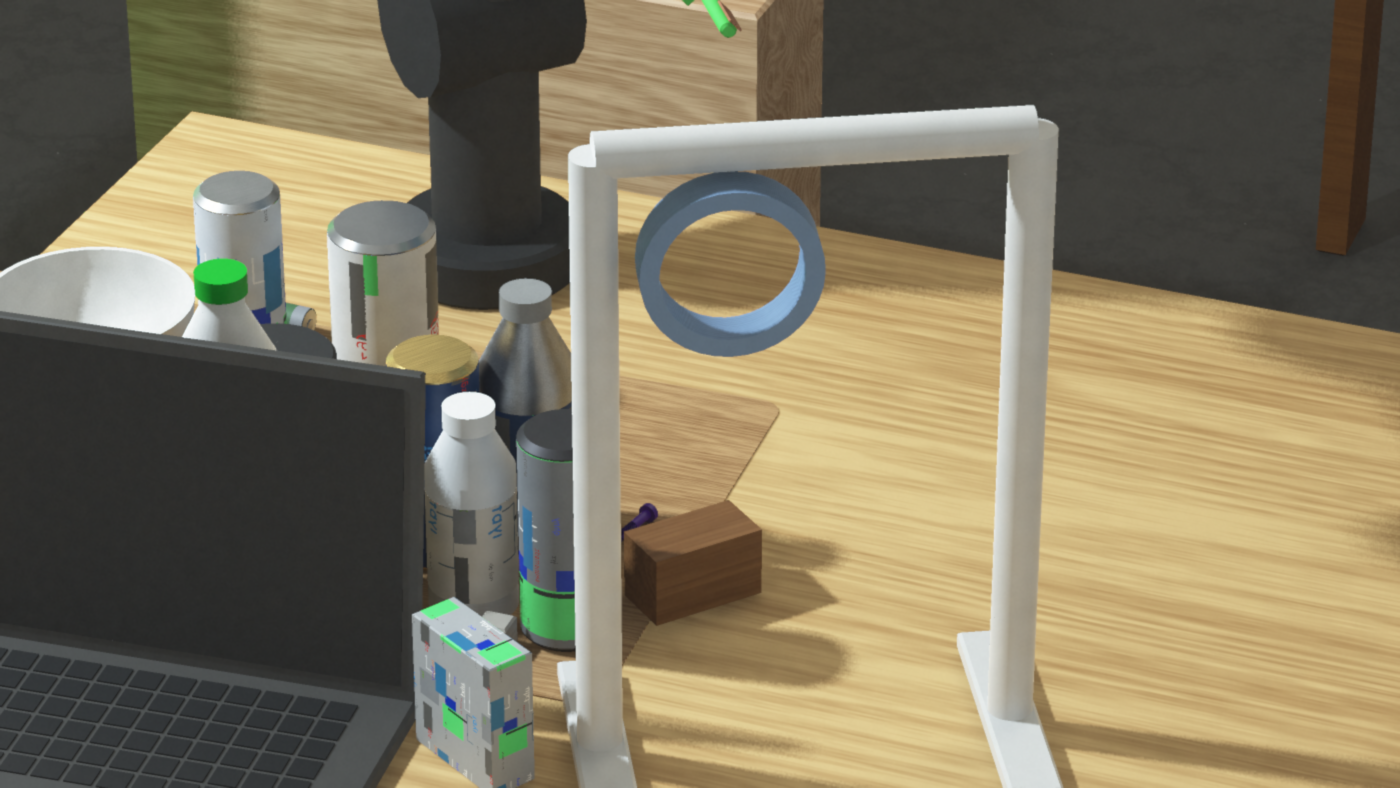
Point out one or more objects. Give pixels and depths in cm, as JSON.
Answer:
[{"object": "can", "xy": [381, 279], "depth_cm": 281.2}]

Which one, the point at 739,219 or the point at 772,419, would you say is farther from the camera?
the point at 739,219

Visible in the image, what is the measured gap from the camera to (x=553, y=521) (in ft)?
8.517

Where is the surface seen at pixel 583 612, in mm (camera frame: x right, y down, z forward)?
(-63, 117, 2496)

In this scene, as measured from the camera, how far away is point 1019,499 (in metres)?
2.491

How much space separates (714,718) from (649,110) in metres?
1.658

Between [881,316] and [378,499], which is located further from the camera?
[881,316]

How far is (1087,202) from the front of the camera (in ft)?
16.730

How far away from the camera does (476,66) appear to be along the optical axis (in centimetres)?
290.7

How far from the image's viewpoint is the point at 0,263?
497.8 cm

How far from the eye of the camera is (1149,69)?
17.653ft

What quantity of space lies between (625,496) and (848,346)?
22.9cm

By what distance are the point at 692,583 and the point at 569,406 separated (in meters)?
0.127

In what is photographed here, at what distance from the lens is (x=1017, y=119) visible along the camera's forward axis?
2.380 meters

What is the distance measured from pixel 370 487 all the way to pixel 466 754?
0.507ft

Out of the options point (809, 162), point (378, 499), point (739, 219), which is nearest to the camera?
point (809, 162)

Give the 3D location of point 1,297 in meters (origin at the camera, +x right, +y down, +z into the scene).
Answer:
(-0.436, -0.060, 2.904)

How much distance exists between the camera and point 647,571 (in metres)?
2.659
